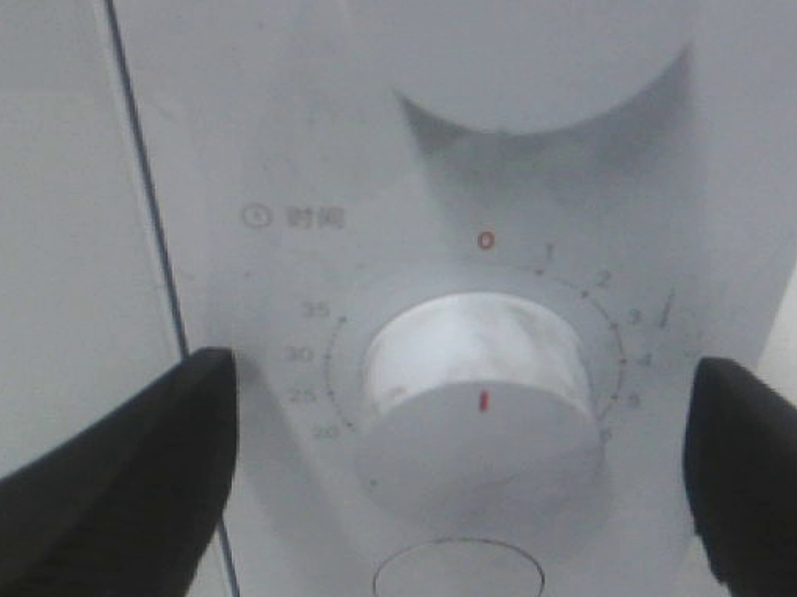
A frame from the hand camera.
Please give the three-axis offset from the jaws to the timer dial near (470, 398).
Left: 0.00 metres; up: 0.01 metres; back: 0.01 metres
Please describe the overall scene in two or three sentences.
The photo shows a close, somewhat blurry view of a pale appliance control panel with a round knob surrounded by a numbered scale. Part of another rounded, protruding element is visible above the knob, and a curved outline appears below it. Two dark, blurred gripper fingers extend into view from the left and right edges.
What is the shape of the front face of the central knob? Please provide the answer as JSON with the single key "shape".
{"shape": "round"}
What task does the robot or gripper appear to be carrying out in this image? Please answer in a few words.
Approaching an appliance knob, possibly to turn it.
